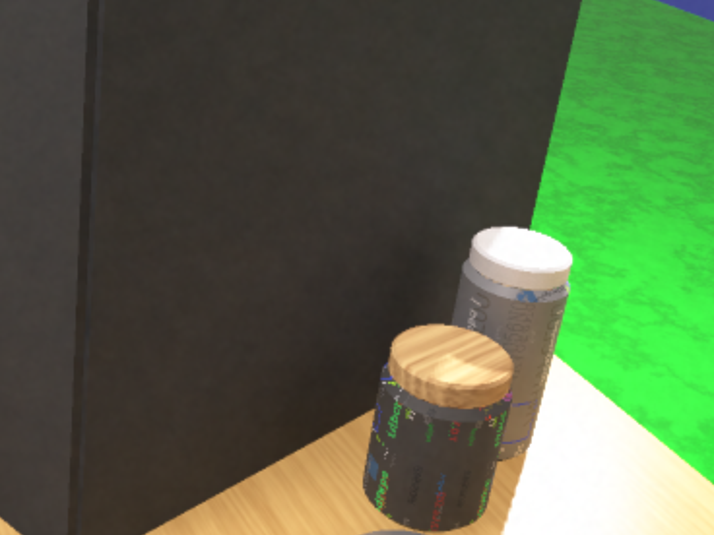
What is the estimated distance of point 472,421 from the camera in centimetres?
57.2

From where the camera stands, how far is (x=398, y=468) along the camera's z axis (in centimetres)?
59.1

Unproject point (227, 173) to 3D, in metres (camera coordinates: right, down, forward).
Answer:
(-0.061, -0.045, 0.518)

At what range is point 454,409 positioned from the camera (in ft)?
1.876

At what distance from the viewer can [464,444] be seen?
578mm

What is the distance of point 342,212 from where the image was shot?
60.3cm

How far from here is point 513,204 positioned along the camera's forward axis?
759mm

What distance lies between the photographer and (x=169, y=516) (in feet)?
1.927

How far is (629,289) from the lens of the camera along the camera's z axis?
97.57 inches

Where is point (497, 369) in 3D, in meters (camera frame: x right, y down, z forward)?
(0.077, 0.055, 0.586)

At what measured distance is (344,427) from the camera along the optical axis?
69.2cm

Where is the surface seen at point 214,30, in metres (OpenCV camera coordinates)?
(-0.062, -0.104, 0.476)
